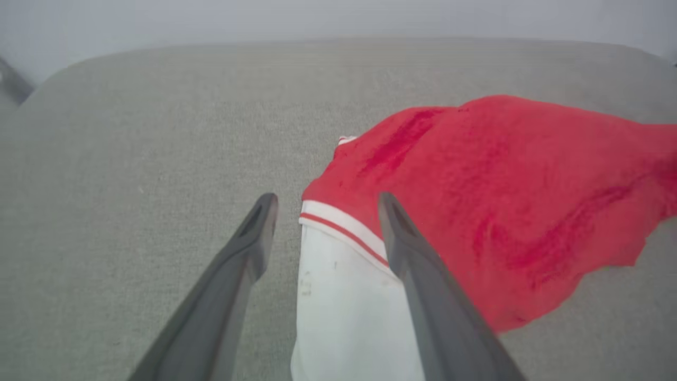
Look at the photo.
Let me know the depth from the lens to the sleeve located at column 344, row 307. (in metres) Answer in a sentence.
It's about 0.152 m away.
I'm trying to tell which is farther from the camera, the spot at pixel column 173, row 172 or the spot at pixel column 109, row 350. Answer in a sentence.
The farther one is the spot at pixel column 173, row 172.
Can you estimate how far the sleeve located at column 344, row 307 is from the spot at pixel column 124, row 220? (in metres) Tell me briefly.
Best guess: 0.179 m.
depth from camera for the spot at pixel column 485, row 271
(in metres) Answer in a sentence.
I'd estimate 0.166 m.
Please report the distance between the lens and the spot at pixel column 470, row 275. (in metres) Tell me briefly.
Around 0.165 m.
